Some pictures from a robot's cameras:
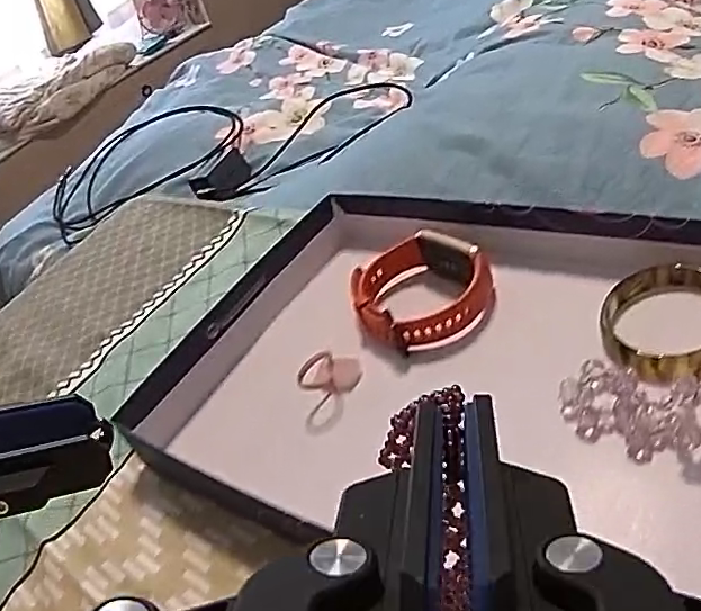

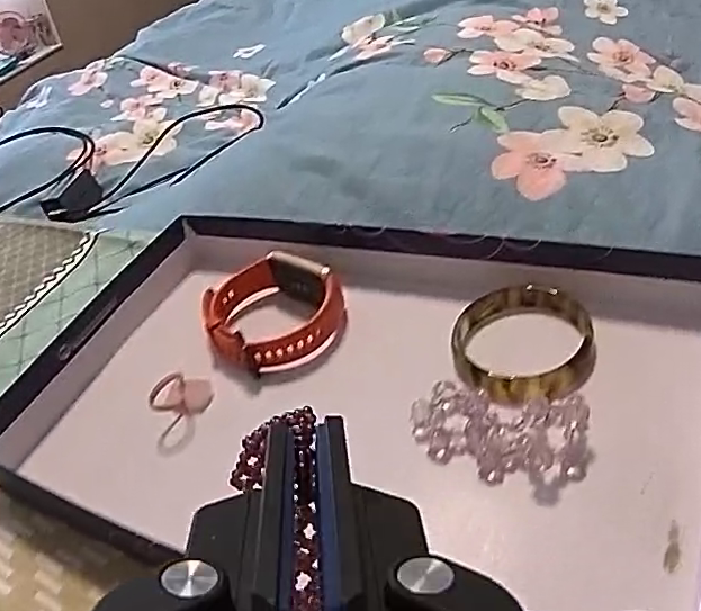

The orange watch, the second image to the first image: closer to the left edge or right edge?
Right edge.
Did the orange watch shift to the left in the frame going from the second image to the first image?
No.
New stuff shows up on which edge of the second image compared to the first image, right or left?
Right.
